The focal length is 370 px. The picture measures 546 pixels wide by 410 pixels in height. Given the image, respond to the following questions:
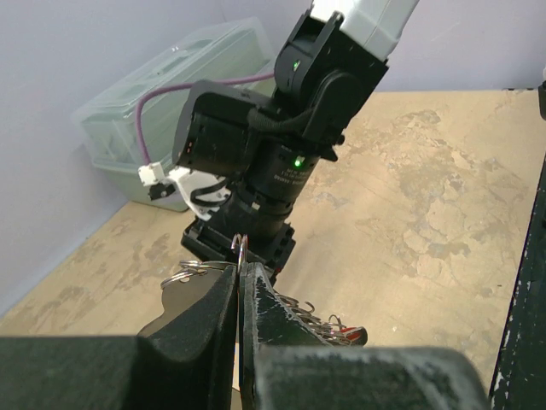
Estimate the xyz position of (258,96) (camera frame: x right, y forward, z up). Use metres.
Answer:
(-0.012, 0.298, 0.088)

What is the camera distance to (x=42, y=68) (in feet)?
2.106

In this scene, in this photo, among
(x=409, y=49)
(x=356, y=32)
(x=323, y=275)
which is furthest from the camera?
(x=409, y=49)

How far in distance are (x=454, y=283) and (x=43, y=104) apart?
72.1cm

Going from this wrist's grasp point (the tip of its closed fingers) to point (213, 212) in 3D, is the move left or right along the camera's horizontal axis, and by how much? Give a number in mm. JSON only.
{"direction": "left", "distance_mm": 46}

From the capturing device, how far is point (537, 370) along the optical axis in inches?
13.04

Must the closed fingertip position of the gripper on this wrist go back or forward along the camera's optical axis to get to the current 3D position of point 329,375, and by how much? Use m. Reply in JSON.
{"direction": "back", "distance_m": 0.116}

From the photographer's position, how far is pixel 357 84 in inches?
10.71

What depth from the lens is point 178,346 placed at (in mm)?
68

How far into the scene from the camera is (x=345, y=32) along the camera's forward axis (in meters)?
0.261

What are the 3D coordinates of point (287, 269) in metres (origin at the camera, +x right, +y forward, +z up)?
(0.019, 0.512, -0.090)

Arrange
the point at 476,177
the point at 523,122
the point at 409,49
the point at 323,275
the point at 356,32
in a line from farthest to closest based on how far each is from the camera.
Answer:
the point at 409,49 > the point at 523,122 > the point at 476,177 > the point at 323,275 > the point at 356,32

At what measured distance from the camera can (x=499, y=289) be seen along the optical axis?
1.315 feet

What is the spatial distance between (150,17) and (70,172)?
376 mm

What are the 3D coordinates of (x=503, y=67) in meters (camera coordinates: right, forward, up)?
(0.434, 0.695, 0.258)

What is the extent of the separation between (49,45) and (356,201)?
1.985 feet

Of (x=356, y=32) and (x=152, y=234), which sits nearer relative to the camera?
(x=356, y=32)

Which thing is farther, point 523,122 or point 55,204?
point 55,204

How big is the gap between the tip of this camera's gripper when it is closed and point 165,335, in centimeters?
7.3

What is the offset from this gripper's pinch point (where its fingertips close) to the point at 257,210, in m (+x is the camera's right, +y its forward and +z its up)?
(-0.003, 0.177, 0.021)

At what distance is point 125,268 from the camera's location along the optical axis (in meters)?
0.622

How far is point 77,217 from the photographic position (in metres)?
0.733

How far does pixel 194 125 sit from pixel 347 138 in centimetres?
49.7

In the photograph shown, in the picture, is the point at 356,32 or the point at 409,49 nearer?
the point at 356,32

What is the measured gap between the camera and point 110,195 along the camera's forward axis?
2.560 ft

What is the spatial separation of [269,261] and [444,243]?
0.251 metres

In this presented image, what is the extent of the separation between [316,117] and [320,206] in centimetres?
33.1
